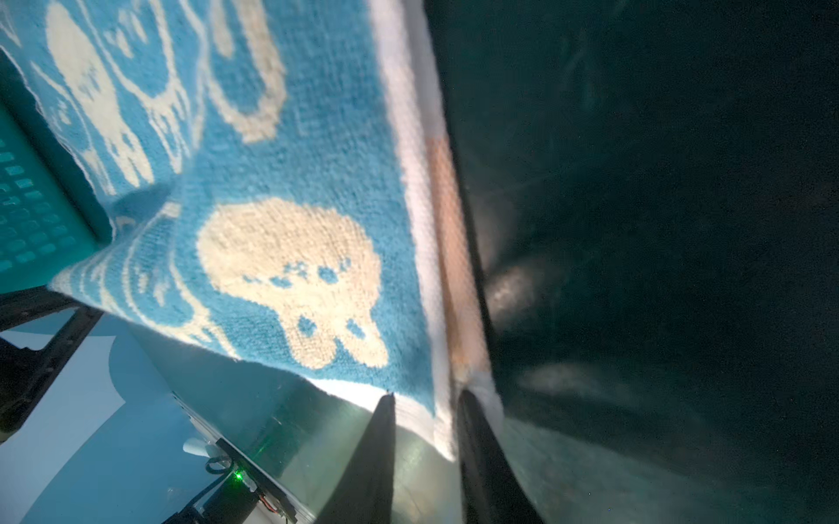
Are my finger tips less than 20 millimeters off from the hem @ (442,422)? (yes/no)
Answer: Yes
